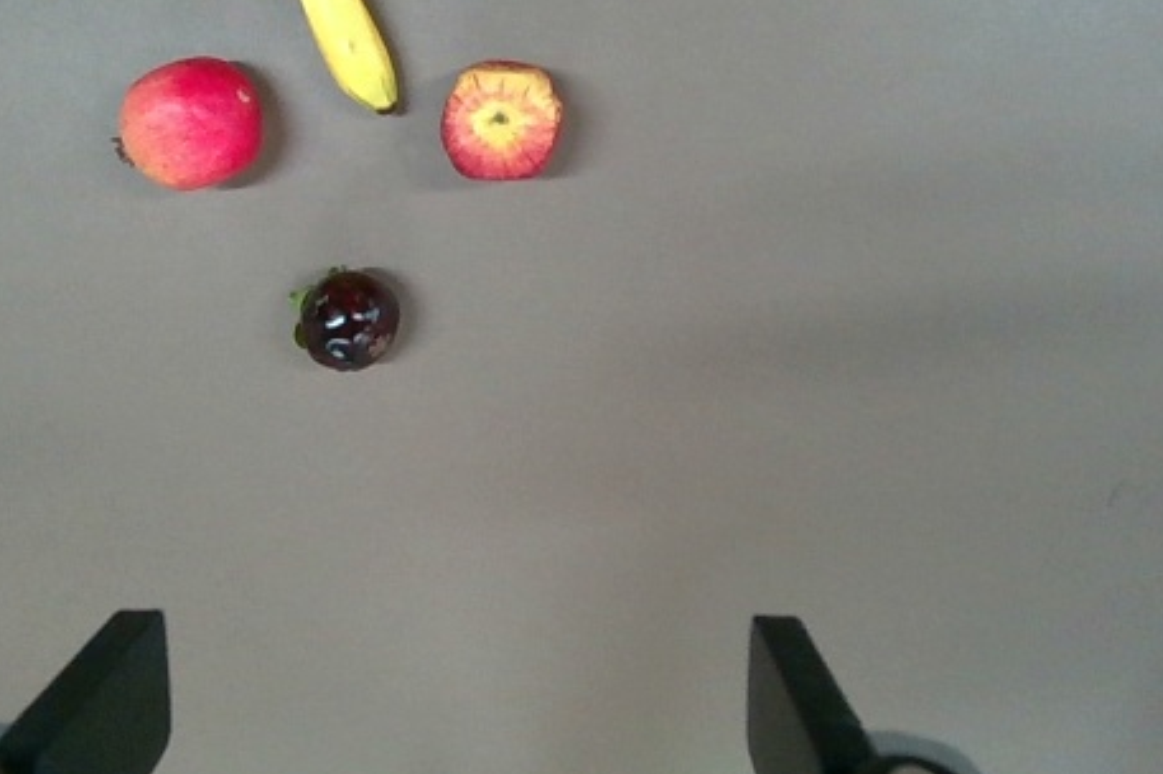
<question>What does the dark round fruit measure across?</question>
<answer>0.060 m</answer>
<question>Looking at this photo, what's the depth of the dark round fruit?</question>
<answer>0.583 m</answer>
